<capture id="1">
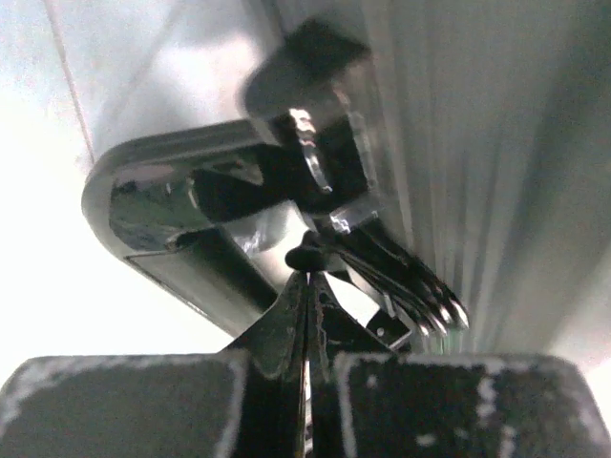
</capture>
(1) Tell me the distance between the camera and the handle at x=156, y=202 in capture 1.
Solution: around 3.2 inches
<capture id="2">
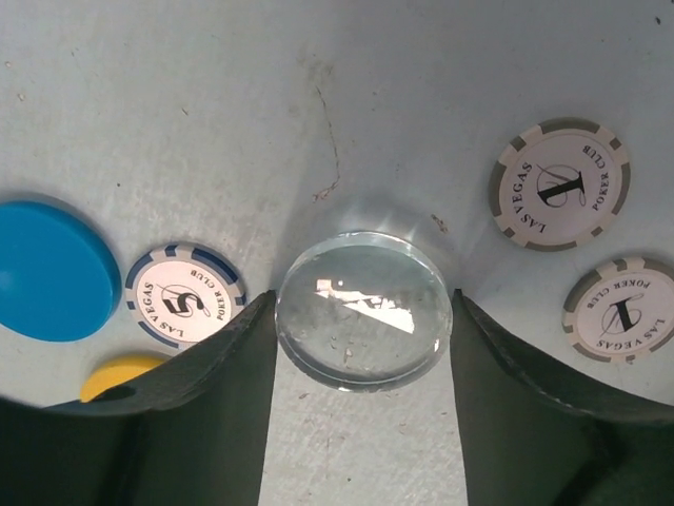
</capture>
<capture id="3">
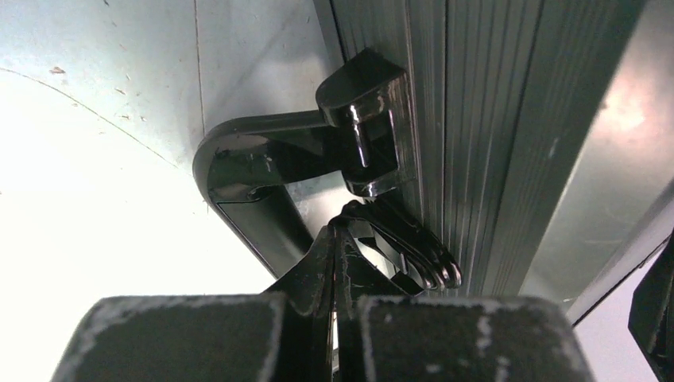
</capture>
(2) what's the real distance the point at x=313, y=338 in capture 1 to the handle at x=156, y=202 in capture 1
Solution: around 1.7 inches
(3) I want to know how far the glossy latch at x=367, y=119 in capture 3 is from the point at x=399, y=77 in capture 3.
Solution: around 0.5 inches
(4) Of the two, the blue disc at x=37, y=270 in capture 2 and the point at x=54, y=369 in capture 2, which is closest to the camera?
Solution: the blue disc at x=37, y=270 in capture 2
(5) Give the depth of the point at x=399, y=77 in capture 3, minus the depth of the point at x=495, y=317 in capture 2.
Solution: -2.9 inches
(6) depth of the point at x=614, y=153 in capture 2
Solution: around 4.8 inches
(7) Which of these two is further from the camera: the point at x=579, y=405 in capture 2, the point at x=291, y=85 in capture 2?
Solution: the point at x=291, y=85 in capture 2
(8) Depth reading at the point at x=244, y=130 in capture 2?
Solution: around 5.1 inches
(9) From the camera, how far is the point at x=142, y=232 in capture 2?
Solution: around 5.8 inches
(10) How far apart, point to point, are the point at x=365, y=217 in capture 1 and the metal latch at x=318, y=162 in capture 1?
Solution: around 0.7 inches
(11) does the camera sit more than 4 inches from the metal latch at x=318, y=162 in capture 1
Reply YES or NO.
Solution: NO
